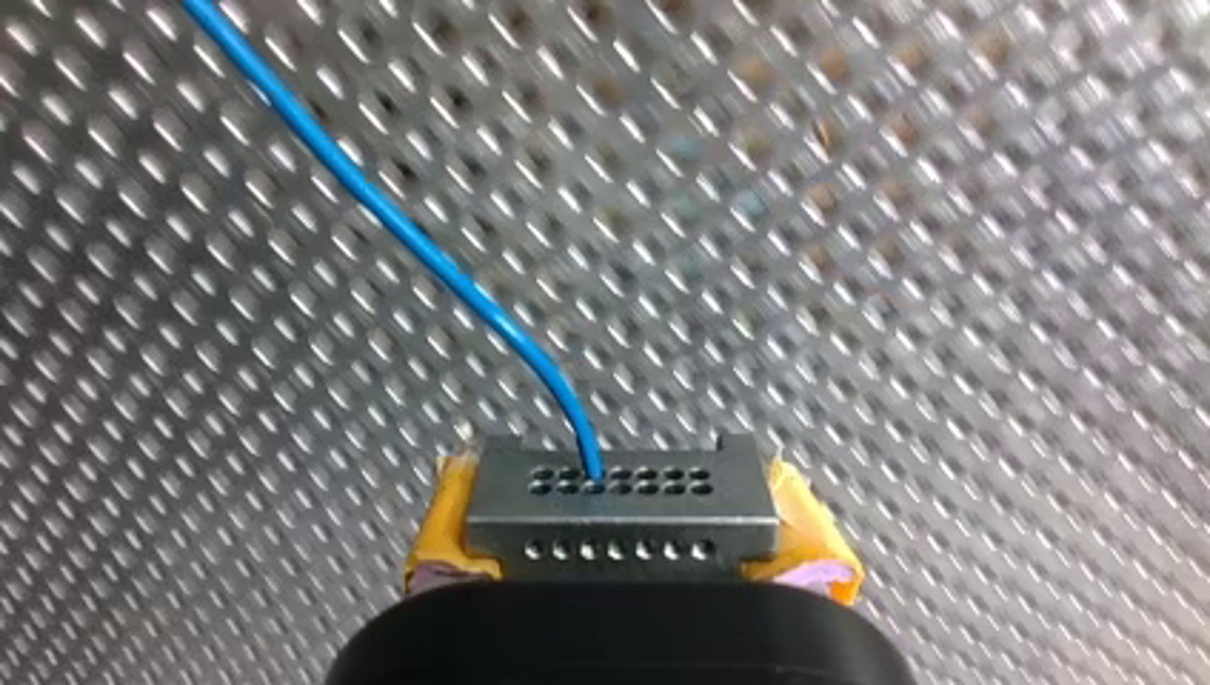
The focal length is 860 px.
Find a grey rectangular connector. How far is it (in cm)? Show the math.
Position in the image: (666, 520)
Opposite edges: (469, 508), (774, 508)
Size in pixels = 774 - 469 = 305 px
Physical size ≈ 4.0 cm
Distance from the camera = focal length · physical size / size in pixels = 860 · 4.0 / 305 = 11.3 cm
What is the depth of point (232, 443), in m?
0.32
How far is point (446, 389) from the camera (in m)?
0.30
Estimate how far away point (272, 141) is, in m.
0.24
